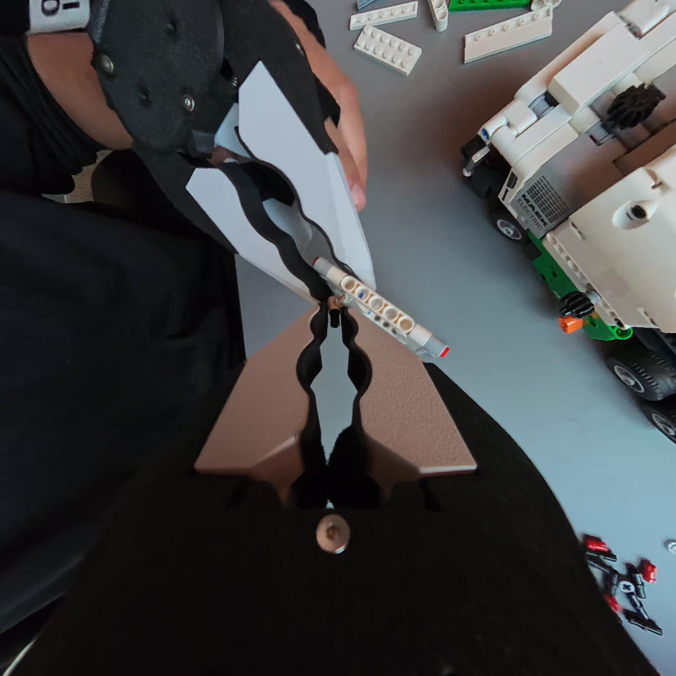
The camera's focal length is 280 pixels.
Figure out whether the point at (353, 278) or the point at (295, 400) is nearer the camera.
=> The point at (295, 400).
What depth does the camera see the point at (495, 436) at? No need to be exact.
=> Roughly 0.07m.
How far away does the point at (664, 325) sit from the point where this was shot? No need to be exact.
=> Roughly 0.10m.
Nearer to camera: the point at (659, 5), or the point at (45, 649)?
=> The point at (45, 649).
Find out if the point at (603, 166) is farther than 0.051m from the camera
Write 1 for yes and 0 for no.
=> 1
The point at (659, 5) and the point at (353, 278): distance? No need to be exact.
=> Roughly 0.15m.
